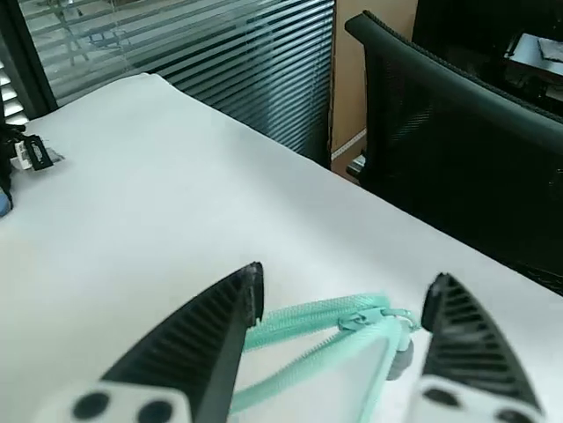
Prompt: From the camera, how far is pixel (70,305)?
Response: 0.427 m

Prompt: Find the distance between pixel (94,368) and the camera.
Response: 0.383 m

Prompt: Determine whether pixel (499,103) is positioned farther from the camera than pixel (353,205).
Response: No

Prompt: Work out how far pixel (70,305) is from pixel (157,85).
Response: 0.456 m

Prompt: How far does pixel (157,85) lie from the point of view of this shot?
Response: 0.738 m

Prompt: Ranking pixel (370,36) and pixel (46,115) by distance from the camera, which comes out farther?
Response: Pixel (46,115)

